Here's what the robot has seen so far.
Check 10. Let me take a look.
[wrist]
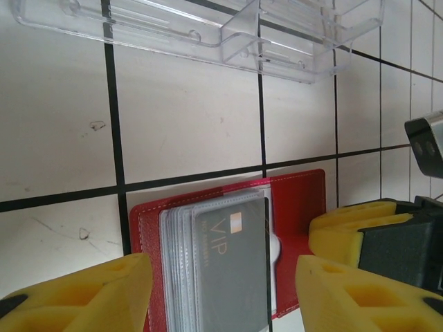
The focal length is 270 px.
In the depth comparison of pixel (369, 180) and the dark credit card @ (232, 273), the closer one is the dark credit card @ (232, 273).
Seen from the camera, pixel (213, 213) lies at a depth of 14.8 cm.
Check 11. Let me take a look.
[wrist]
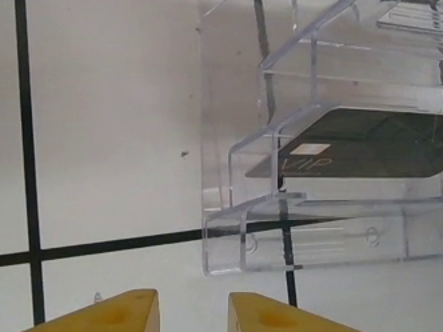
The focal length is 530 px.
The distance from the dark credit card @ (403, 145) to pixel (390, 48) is 9.0 cm.
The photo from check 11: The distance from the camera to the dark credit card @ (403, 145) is 17.9 cm.
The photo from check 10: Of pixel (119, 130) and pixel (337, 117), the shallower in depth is pixel (119, 130).
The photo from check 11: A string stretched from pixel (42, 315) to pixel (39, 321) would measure 0.2 cm.
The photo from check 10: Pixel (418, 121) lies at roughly 18.0 cm from the camera.
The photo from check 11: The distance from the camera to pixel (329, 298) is 23.0 cm.
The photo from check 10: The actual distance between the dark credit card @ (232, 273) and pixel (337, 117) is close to 17.3 cm.
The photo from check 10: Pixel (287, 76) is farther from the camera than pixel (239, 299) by 3.7 cm.
